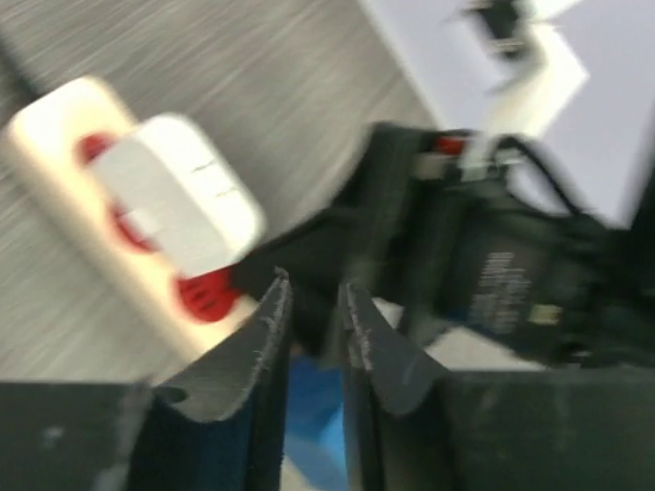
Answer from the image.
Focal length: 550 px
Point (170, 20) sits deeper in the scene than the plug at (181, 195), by 9.7 centimetres.
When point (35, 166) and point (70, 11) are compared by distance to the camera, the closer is point (35, 166).
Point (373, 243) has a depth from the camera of 20.3 centimetres.
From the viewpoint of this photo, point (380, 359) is 9.1 centimetres away.
